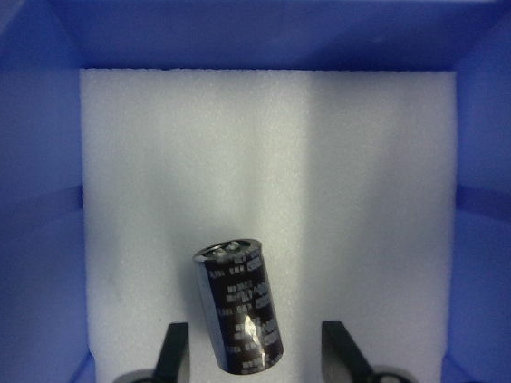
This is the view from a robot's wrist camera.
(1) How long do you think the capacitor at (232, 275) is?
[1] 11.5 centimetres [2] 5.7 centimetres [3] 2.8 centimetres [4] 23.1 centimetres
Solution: 2
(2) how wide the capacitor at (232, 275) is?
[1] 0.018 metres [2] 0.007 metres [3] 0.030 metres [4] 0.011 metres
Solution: 3
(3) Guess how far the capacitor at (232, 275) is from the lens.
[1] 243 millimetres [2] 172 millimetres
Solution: 2
